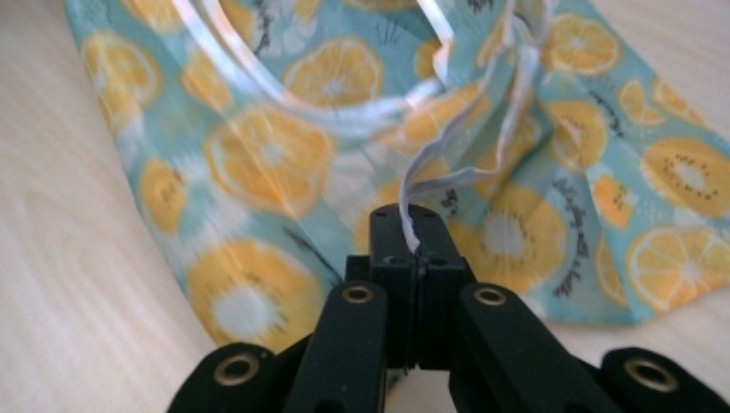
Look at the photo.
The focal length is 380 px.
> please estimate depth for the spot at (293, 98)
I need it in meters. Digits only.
0.198
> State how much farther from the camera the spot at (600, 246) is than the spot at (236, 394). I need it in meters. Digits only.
0.124
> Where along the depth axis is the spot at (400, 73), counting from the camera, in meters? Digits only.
0.207
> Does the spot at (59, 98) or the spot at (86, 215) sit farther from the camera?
spot at (59, 98)
